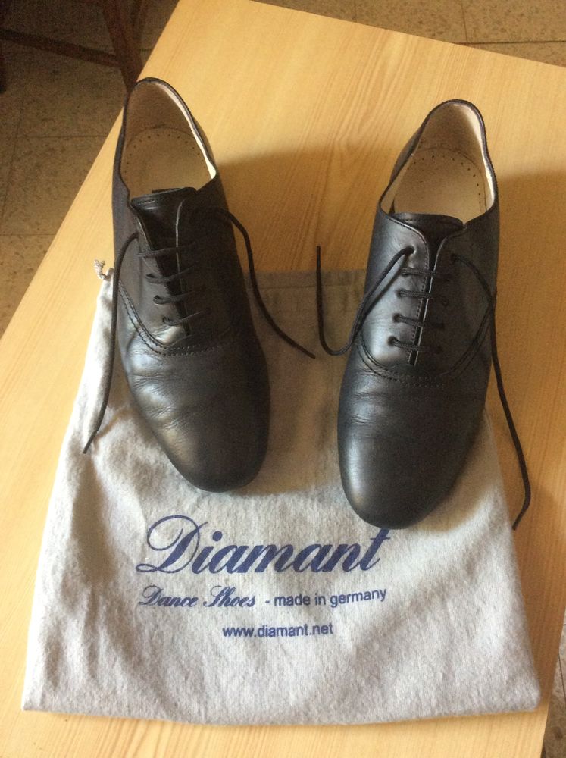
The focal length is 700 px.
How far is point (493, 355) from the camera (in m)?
0.404
